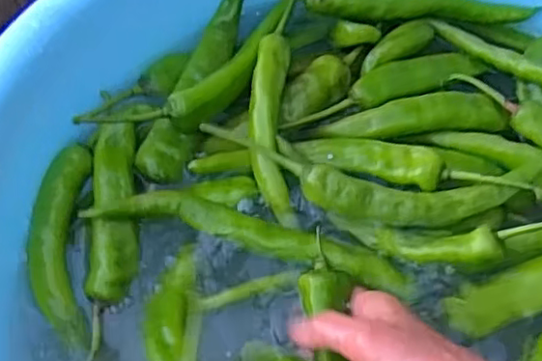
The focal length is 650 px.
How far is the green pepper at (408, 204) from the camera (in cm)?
42.5
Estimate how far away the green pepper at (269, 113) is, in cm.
44.8
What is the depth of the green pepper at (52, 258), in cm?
42.6
